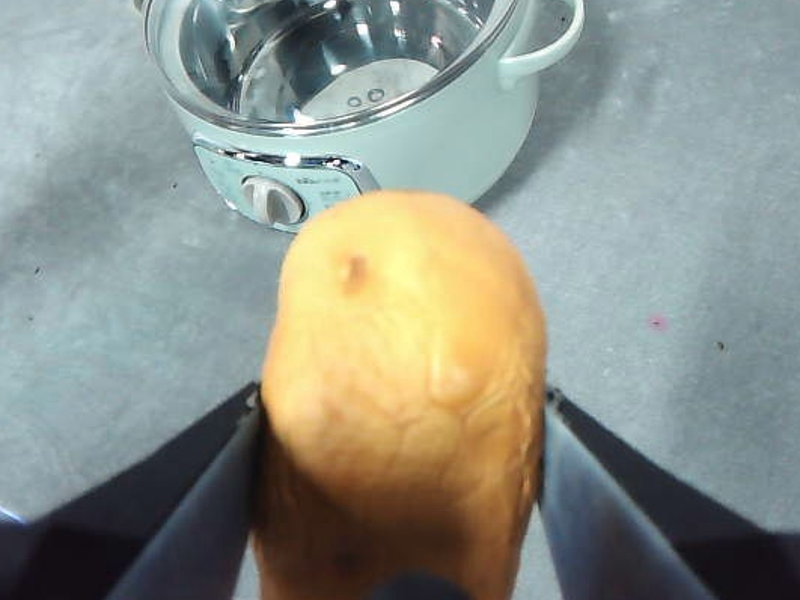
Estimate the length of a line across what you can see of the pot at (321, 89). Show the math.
Real size ≈ 23.6 cm
Edge pixels: (174, 105), (582, 22)
Size in pixels = √((582 - 174)² + (105 - 22)²) = 416 px
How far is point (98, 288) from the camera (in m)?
0.501
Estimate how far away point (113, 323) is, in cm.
48.4
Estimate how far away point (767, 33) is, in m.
0.501
